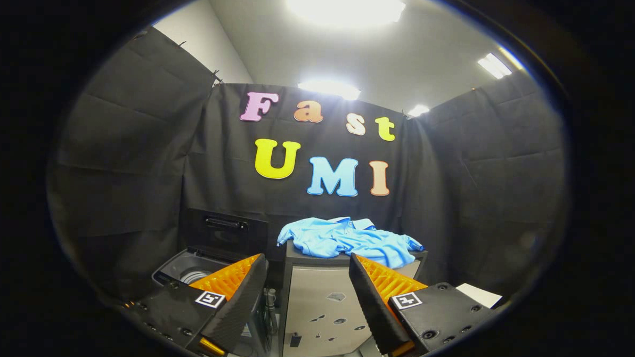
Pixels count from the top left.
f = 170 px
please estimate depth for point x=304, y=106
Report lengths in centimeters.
134.3 centimeters
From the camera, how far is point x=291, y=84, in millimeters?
2775 millimeters
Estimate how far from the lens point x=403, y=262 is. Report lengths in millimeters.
365 millimeters
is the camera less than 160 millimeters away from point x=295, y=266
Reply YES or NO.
NO
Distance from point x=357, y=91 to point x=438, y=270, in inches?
127.2 inches
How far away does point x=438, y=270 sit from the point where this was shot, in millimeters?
772 millimeters
